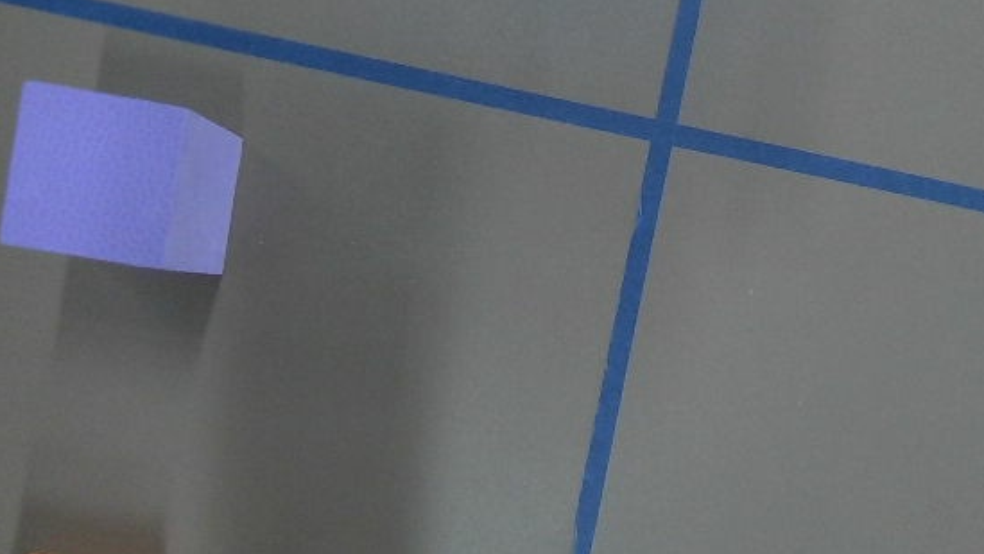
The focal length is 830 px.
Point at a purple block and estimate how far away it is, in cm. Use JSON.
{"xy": [119, 180], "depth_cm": 30.6}
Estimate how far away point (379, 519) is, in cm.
37.3
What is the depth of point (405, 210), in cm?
37.1
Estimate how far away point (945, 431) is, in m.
0.39
